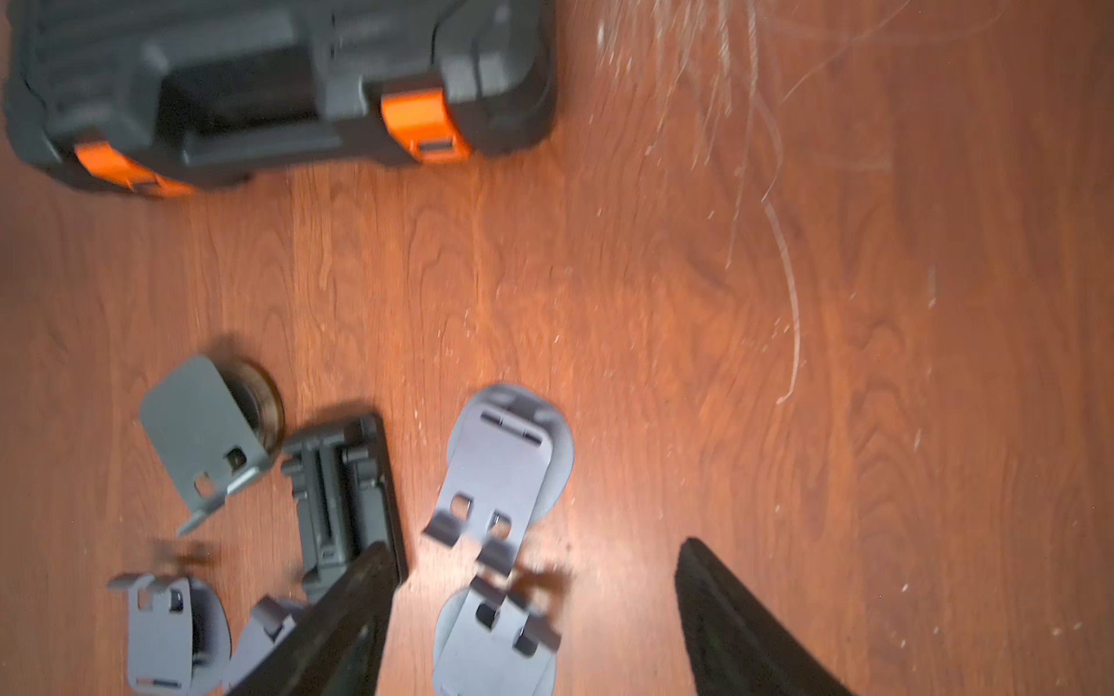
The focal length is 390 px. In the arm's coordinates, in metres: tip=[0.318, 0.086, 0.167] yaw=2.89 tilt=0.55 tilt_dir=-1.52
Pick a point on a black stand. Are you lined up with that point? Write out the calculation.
Black stand: at (342, 500)
Where the gripper would land: (584, 442)
Gap right in the picture ≈ -0.157 m
Gap up in the picture ≈ -0.038 m
Picture right, in the arm's axes = (cos(yaw), sin(yaw)) = (cos(2.89), sin(2.89)) = (-0.969, 0.249)
Picture up, in the arm's axes = (-sin(yaw), cos(yaw)) = (-0.249, -0.969)
Move = gap right * picture right + gap up * picture up = -0.157 * (-0.969, 0.249) + (-0.038) * (-0.249, -0.969) = (0.162, -0.002) m
Goal = tip + move = (0.318, 0.086) + (0.162, -0.002) = (0.480, 0.084) m
Length of the move = sqrt(0.162^2 + (-0.002)^2) = 0.162 m
Lined up (within 0.02 m)? 0.162 >= 0.02, so no
